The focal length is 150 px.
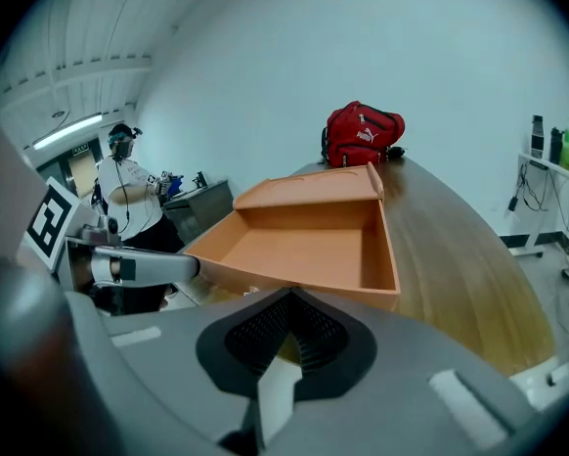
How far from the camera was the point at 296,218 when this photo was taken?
0.23 metres

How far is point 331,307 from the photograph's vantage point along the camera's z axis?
85 mm

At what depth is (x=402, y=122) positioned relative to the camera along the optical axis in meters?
0.45

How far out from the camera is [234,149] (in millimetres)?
1163

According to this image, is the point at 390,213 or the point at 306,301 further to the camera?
the point at 390,213

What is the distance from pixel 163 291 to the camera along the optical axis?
0.13 metres

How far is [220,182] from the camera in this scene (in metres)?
1.37

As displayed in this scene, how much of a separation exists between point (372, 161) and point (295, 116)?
23.62 inches

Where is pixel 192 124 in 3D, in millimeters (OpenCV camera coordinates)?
(-988, -1063, 1217)

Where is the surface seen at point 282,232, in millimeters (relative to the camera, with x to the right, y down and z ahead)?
(-4, 7, 248)

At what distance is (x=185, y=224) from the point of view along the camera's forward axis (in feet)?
4.50

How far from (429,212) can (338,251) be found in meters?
0.18

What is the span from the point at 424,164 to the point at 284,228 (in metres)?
0.95

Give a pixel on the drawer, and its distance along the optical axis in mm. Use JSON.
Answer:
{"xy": [303, 248], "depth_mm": 197}

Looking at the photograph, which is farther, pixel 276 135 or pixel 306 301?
pixel 276 135

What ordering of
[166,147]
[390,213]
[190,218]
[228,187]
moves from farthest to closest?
[166,147], [228,187], [190,218], [390,213]

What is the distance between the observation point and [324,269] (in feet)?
0.52

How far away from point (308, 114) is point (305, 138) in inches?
6.21
